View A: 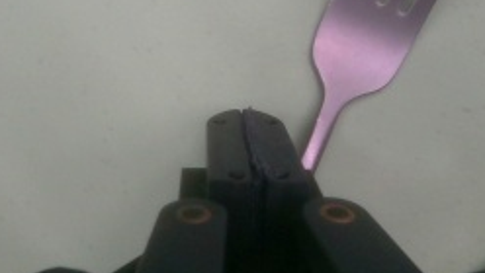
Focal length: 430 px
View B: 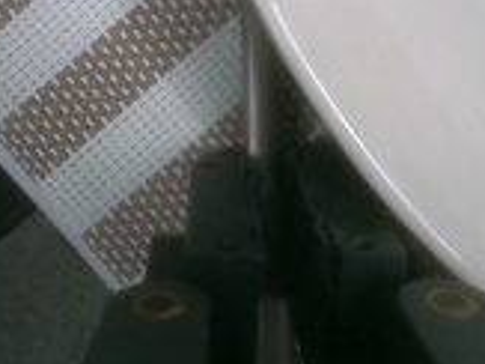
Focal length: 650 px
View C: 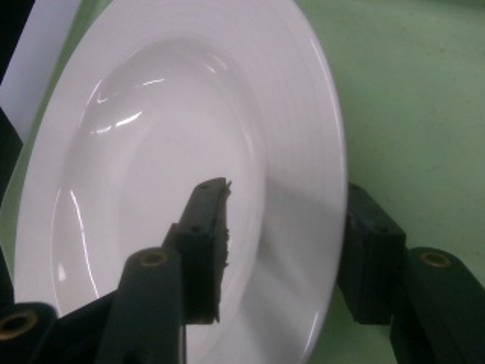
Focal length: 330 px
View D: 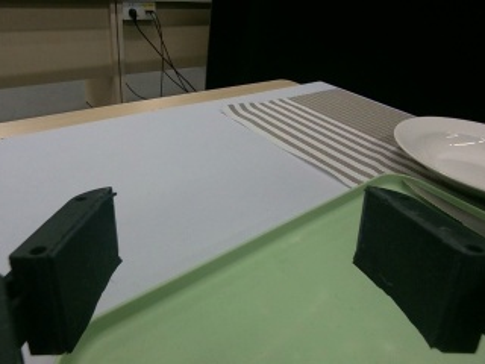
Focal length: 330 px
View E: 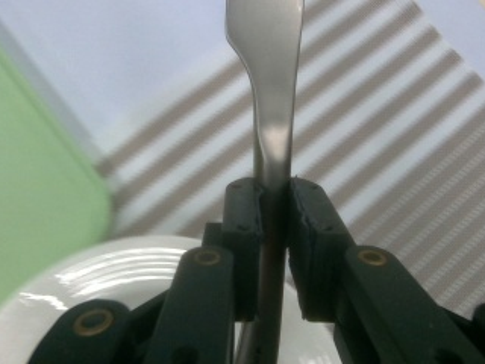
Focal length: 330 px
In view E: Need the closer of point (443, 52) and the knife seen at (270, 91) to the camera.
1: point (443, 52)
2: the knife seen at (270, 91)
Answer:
2
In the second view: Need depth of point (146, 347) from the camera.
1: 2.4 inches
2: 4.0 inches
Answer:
1
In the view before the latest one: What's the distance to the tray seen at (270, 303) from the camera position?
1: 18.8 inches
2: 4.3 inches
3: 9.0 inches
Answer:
3
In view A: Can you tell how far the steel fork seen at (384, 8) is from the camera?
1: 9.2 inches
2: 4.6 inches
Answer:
2
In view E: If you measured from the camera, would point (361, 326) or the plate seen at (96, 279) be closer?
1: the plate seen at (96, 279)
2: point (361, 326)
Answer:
2
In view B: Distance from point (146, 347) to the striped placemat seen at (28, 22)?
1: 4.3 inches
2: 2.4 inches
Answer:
2
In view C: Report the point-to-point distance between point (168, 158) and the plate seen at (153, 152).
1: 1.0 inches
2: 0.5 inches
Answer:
2
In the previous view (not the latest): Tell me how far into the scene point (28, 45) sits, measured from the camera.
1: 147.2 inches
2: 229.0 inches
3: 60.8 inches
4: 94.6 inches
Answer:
3
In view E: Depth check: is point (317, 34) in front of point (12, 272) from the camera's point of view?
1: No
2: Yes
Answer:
1
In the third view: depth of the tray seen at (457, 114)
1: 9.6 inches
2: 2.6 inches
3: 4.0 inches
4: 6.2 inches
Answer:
3
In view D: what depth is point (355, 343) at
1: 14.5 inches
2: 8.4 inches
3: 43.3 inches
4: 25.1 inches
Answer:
2
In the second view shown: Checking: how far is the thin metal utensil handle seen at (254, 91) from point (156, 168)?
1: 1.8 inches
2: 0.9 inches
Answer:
2
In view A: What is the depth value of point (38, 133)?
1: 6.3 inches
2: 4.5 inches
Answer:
2
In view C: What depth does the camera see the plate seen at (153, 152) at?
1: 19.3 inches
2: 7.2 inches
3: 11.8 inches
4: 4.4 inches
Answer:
2
